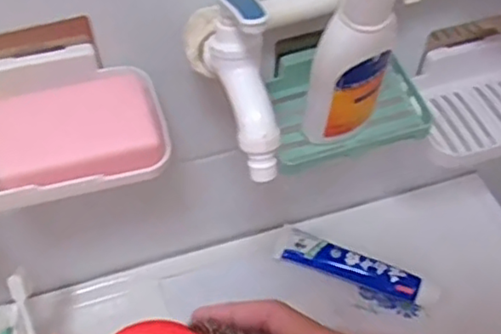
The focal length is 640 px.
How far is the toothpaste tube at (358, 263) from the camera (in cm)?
65.8
